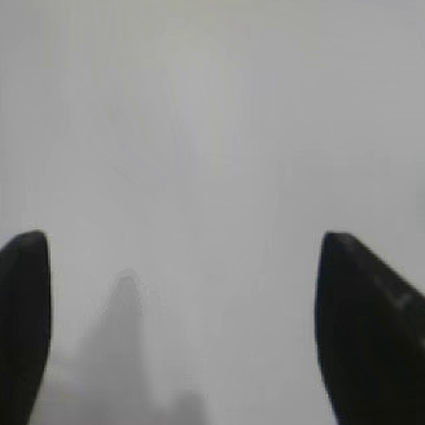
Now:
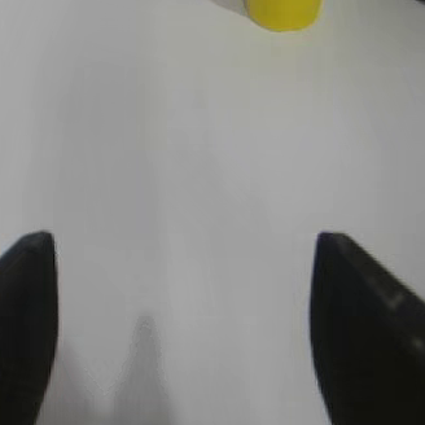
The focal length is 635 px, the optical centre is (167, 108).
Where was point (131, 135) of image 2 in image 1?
[24, 92]
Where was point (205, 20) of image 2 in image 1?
out of view
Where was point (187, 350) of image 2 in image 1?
[111, 312]
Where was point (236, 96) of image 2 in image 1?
[131, 35]
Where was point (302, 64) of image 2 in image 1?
out of view
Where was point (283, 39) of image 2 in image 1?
out of view
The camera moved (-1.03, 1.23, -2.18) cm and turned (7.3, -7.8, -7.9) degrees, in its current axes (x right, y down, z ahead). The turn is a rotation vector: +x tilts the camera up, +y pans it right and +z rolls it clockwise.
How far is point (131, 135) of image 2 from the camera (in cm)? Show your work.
Same point in image 1: (24, 92)
Lens distortion: small
Without the rotation = (24, 92) rotated by (-7.3, 7.8, 7.9) degrees = (110, 159)
Parallax in y = 159 - 135 = 24 px
Pixels from centre = 159 - 108 = 51 px
Depth = (focal length × move down - pixels from centre × move ahead) / parallax = (635 × 1.23 - 51 × (-2.18)) / 24 = (781.05 - (-111.18)) / 24 = 892.23 / 24 = 37.2 cm
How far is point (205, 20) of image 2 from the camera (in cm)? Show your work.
Same point in image 1: out of view, so can't triangulate
Depth ≈ 43.1 cm
